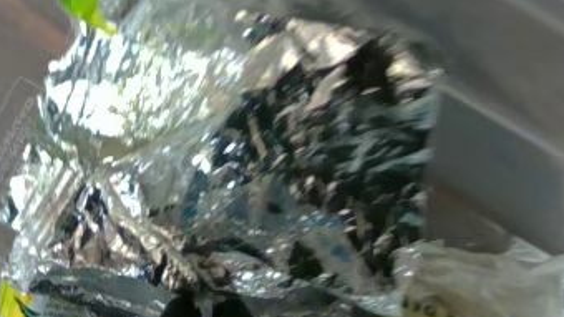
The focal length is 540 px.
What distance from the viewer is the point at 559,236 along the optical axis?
6.91 inches

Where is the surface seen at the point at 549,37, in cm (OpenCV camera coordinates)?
(8.1, -3.7, 17.7)

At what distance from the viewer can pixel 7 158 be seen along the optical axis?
145mm

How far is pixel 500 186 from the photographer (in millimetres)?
172

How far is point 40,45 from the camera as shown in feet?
0.481

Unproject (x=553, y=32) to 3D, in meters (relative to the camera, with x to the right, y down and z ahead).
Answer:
(0.082, -0.039, 0.177)

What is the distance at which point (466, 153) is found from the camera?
0.170 m

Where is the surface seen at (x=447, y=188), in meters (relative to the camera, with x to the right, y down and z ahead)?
(0.048, 0.009, 0.169)

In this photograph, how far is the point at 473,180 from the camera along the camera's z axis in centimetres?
17.0

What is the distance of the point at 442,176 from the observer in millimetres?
169

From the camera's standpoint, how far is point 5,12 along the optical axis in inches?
5.70

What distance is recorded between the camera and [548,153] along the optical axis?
0.176 metres

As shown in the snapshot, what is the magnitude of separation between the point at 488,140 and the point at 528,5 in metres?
0.044
